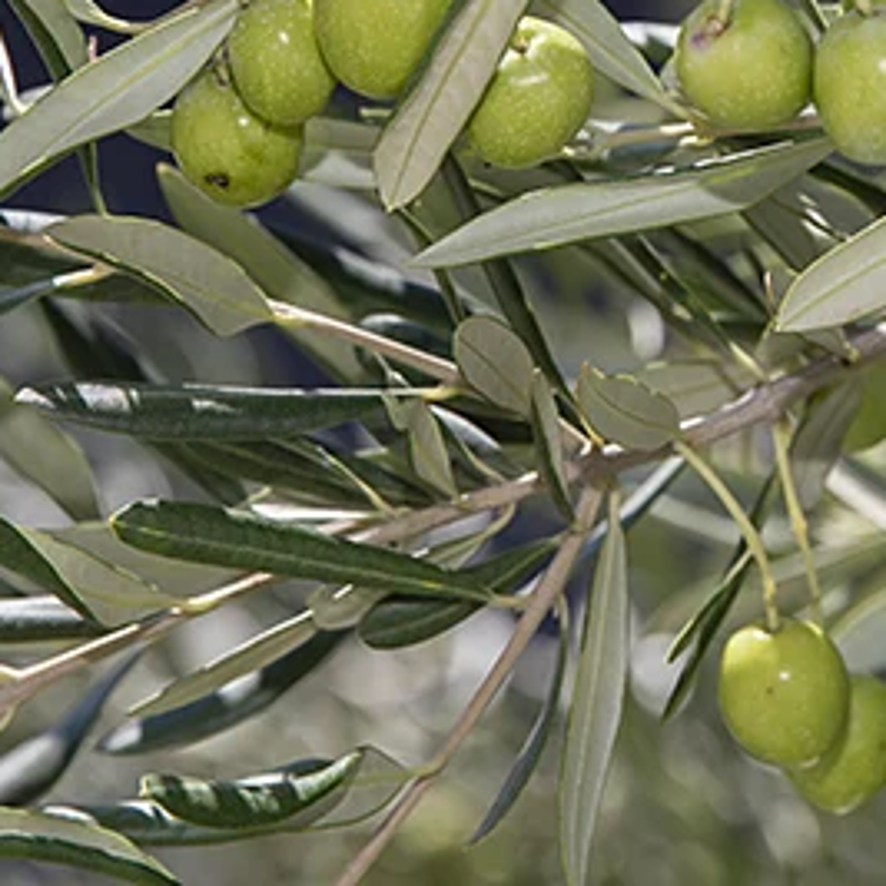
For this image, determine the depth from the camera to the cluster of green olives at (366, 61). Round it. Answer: 43 centimetres.
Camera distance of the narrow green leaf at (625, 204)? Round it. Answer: 44 centimetres.
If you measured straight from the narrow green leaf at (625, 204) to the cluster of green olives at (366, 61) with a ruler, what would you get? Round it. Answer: 4 centimetres.
